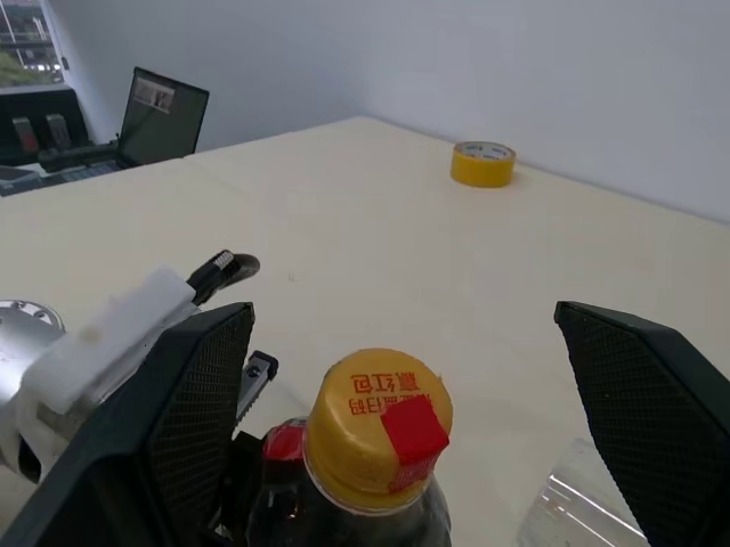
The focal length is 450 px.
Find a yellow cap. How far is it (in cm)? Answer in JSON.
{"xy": [354, 460], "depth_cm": 8.3}
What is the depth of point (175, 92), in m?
0.90
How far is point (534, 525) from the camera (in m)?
0.24
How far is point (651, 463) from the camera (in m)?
0.07
